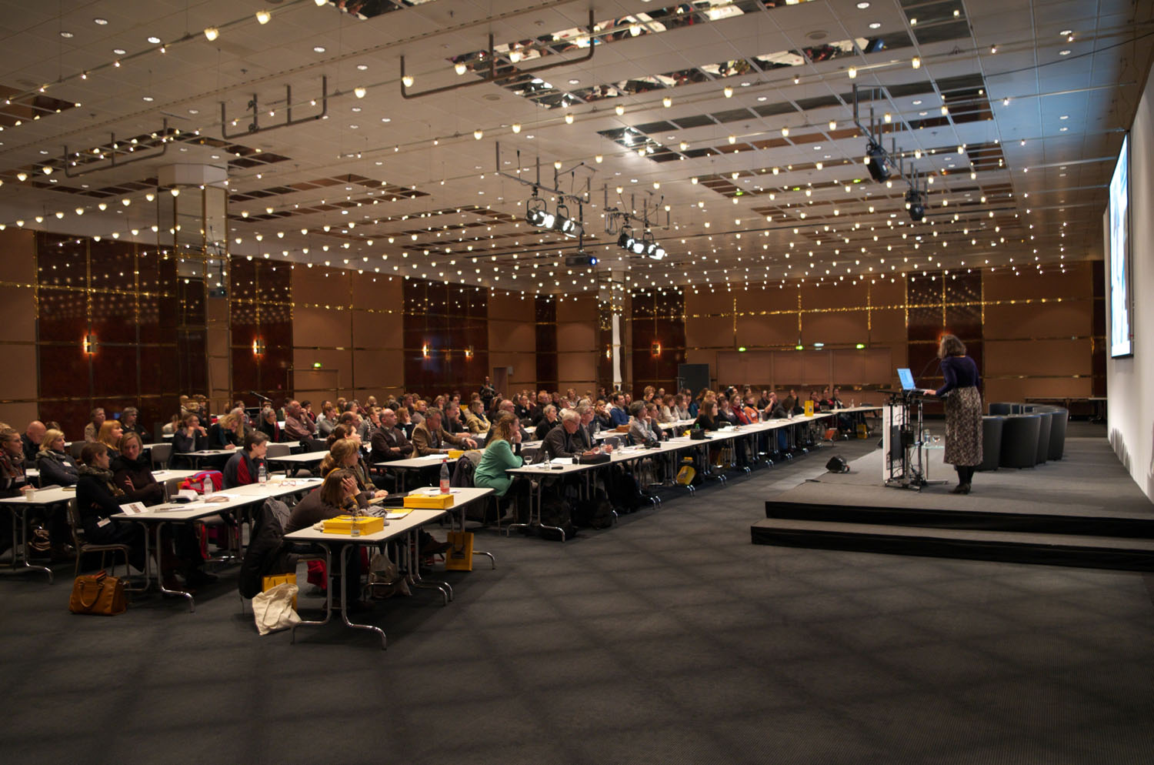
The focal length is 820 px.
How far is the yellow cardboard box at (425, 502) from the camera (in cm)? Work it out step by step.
Edges: (403, 501), (454, 501)
Actual span ≈ 41.9 cm
Span in pixels = 454 - 403 = 51 px
Depth = focal length · actual span / span in pixels = 820 · 41.9 / 51 = 673.7 cm
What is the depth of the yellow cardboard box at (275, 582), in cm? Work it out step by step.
Edges: (295, 572), (295, 610)
Actual span ≈ 28.0 cm
Span in pixels = 610 - 572 = 38 px
Depth = focal length · actual span / span in pixels = 820 · 28.0 / 38 = 604.2 cm
